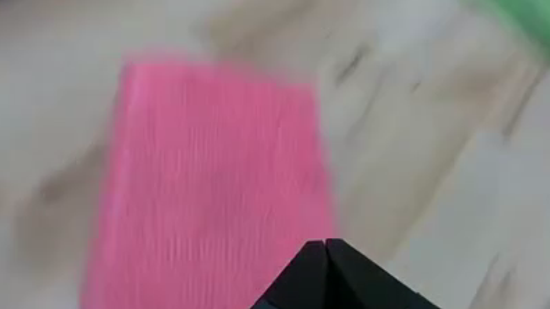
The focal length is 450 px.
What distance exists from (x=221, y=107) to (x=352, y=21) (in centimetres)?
11.5

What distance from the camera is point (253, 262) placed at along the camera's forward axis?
0.187m

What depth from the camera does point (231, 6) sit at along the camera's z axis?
0.260 m

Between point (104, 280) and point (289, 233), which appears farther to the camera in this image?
point (289, 233)

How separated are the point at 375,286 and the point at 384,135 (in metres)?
0.179

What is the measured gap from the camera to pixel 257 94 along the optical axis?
230 mm

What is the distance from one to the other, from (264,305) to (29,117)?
16.6cm

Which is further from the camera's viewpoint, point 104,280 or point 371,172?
point 371,172

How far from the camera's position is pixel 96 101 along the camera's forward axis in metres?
0.206

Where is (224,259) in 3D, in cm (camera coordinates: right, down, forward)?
(-2.1, 4.4, 18.4)

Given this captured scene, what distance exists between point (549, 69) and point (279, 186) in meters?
0.238

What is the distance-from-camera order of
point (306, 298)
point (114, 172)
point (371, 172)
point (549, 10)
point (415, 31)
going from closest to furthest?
point (306, 298) → point (114, 172) → point (371, 172) → point (415, 31) → point (549, 10)

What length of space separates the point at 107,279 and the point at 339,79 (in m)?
0.161

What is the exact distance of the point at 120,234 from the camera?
178 millimetres

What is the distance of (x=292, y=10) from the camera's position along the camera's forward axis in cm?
27.4

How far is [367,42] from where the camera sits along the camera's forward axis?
27.9 cm

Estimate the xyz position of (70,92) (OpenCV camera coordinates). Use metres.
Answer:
(-0.092, -0.028, 0.205)

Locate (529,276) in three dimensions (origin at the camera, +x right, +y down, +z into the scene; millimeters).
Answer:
(133, 64, 228)

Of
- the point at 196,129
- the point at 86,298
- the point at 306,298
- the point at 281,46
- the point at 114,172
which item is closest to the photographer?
the point at 306,298

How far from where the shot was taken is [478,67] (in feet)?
0.984

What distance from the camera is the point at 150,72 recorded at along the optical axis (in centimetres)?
22.0

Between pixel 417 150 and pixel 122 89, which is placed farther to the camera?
pixel 417 150

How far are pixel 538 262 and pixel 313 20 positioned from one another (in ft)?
0.611
